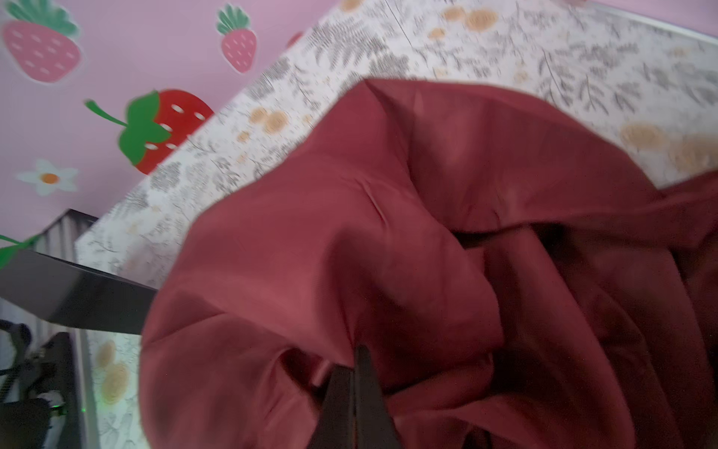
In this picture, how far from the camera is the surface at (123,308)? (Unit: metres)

0.243

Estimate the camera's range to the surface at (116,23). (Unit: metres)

0.336

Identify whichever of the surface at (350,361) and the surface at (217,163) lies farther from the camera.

surface at (217,163)

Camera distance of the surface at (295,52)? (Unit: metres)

0.416

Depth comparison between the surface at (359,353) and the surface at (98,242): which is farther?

surface at (98,242)

